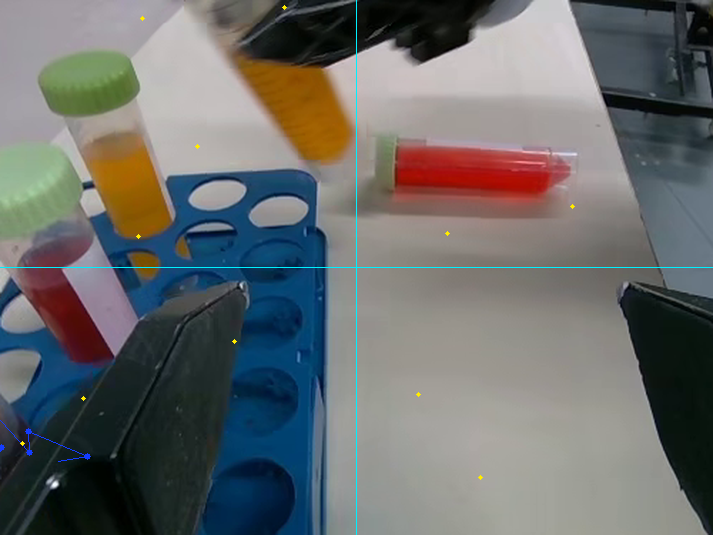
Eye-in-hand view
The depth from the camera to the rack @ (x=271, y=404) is 201 mm.
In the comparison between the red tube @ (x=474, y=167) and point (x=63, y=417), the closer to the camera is point (x=63, y=417).
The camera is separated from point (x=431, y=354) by 254 mm.
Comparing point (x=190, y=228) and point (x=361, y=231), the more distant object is point (x=361, y=231).
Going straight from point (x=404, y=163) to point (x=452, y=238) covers 56 mm.
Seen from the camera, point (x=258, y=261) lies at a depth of 252 mm.
